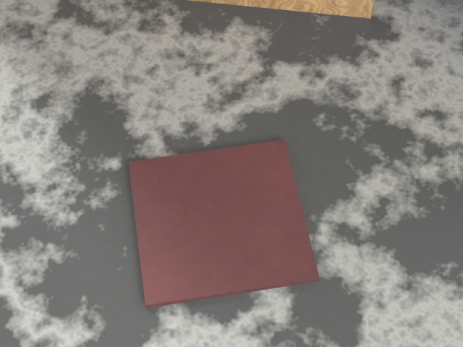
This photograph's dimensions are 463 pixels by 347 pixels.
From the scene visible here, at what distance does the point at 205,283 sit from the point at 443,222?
0.362ft

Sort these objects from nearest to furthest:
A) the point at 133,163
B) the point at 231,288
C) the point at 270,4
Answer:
1. the point at 231,288
2. the point at 133,163
3. the point at 270,4

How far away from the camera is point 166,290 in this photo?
0.36 m

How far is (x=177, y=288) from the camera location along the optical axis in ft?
1.19

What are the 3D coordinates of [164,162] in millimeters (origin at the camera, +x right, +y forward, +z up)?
(-31, 400, 5)

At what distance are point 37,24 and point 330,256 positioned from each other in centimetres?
20.3

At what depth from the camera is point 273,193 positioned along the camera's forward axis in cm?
38.9

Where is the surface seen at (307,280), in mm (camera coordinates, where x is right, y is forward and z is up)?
(33, 364, -46)

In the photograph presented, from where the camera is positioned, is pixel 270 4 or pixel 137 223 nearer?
pixel 137 223

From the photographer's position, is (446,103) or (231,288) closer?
(231,288)

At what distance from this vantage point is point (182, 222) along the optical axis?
0.38 m

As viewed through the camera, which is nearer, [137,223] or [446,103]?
[137,223]

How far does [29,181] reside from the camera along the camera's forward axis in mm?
398

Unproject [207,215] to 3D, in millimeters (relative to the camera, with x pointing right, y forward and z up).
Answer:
(-11, 383, -19)

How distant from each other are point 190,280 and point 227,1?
0.17m

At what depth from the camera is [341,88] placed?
16.81 inches

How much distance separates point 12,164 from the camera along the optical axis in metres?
0.40

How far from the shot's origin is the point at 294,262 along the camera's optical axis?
36.9cm

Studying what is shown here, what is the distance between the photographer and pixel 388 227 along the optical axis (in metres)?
0.38

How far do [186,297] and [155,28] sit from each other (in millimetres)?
160

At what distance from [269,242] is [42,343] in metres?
0.10

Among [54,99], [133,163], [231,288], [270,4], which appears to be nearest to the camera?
[231,288]

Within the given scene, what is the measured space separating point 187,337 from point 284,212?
7.2 cm
